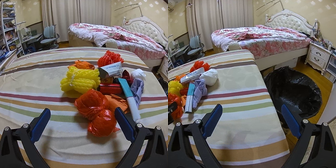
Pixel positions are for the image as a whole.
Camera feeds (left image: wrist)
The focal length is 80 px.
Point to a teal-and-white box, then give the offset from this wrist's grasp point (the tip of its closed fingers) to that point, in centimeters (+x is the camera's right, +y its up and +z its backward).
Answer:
[129, 97], offset (8.6, 1.6, 0.2)

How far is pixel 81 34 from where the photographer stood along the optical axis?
35.38 inches

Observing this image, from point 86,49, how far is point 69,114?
0.317 metres

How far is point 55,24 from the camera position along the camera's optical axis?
1.919 meters

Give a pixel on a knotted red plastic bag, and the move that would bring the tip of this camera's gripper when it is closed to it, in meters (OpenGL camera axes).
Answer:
(96, 111), offset (0.022, 0.001, 0.022)

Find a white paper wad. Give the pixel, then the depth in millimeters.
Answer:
(138,74), 149 millimeters

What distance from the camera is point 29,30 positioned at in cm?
163.0

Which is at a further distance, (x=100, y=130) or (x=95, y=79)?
(x=95, y=79)

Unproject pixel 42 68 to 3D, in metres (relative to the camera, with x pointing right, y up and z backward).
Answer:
(-0.146, 0.054, -0.247)

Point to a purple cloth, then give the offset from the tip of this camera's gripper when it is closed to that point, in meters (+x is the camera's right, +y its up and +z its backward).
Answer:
[137,89], offset (0.117, 0.029, -0.012)

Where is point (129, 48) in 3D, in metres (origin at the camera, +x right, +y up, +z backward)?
(0.443, 0.350, -0.621)

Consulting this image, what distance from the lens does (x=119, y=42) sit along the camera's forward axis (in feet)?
1.923

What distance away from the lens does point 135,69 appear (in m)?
0.240

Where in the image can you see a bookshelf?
(5, 28)

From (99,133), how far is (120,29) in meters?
2.558

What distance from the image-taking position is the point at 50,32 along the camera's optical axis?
5.979 feet

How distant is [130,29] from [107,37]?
233.1 centimetres

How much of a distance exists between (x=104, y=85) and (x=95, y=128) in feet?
0.274

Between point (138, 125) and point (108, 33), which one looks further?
point (108, 33)

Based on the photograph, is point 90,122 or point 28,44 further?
point 28,44

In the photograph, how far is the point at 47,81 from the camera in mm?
199

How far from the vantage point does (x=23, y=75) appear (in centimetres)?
22.5

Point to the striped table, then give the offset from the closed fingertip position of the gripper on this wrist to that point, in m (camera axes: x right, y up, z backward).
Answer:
[29, 82], offset (-0.159, 0.044, -0.068)
